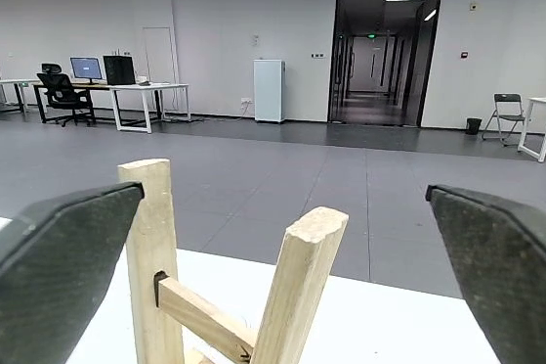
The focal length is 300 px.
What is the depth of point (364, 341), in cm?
35.5
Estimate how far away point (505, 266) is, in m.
0.063
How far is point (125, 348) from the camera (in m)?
0.334
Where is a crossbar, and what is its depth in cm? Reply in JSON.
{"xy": [200, 311], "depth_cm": 18.4}
